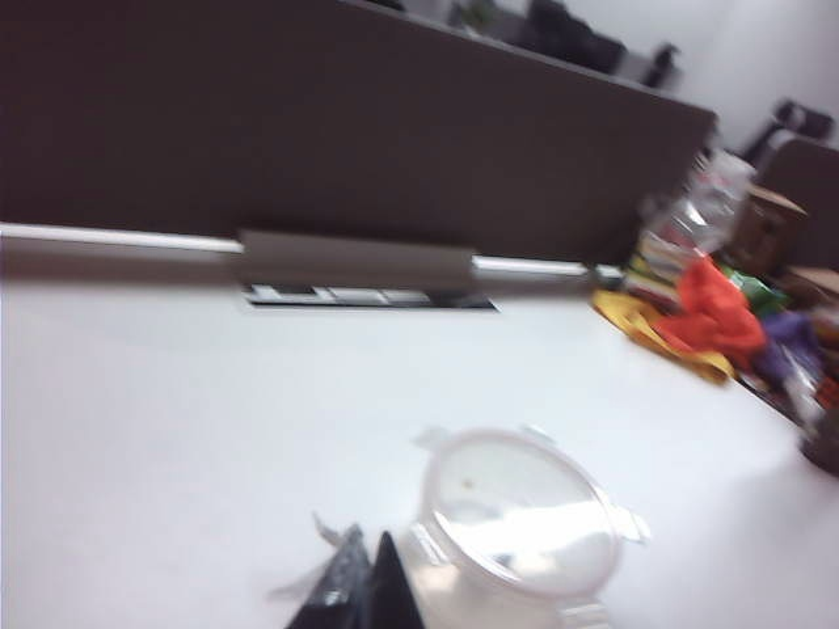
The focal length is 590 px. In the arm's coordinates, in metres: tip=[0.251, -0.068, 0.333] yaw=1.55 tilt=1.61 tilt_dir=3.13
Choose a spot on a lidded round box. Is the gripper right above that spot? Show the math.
Lidded round box: at (517, 523)
Spot straight below the gripper: below the picture
Error right in the picture ≈ 0.146 m
Error up in the picture ≈ 0.270 m
Picture right, in the arm's axes = (cos(yaw), sin(yaw)) = (cos(1.55), sin(1.55)) = (0.021, 1.000)
Picture up, in the arm's axes = (-sin(yaw), cos(yaw)) = (-1.000, 0.021)
Move = error right × picture right + error up × picture up = 0.146 × (0.021, 1.000) + 0.270 × (-1.000, 0.021) = (-0.267, 0.152) m
New position = tip + move = (0.251, -0.068) + (-0.267, 0.152) = (-0.016, 0.084) m
Length of the move = √((-0.267)² + 0.152²) = 0.307 m
Lined up (within 0.02 m)? 0.307 ≥ 0.02, so no
